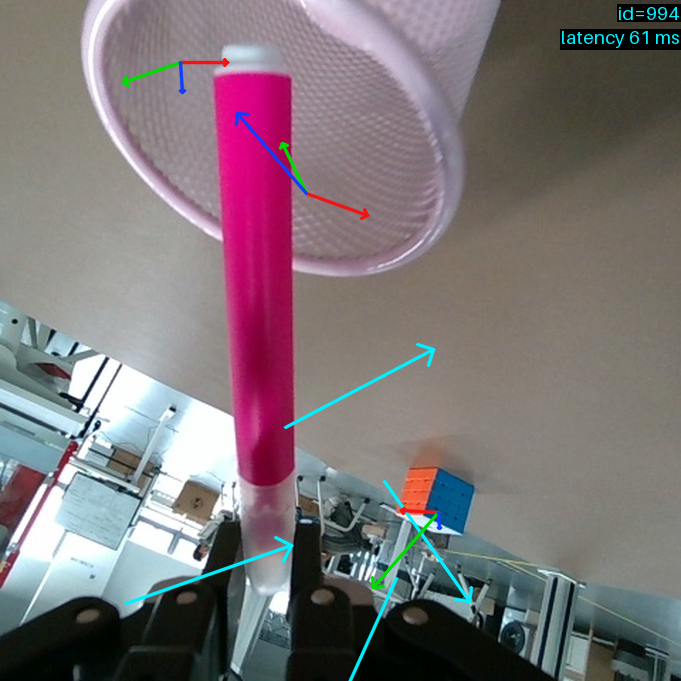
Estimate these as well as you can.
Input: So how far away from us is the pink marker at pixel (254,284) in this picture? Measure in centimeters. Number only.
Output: 10.6
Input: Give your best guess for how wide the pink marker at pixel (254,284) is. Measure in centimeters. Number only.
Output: 1.3
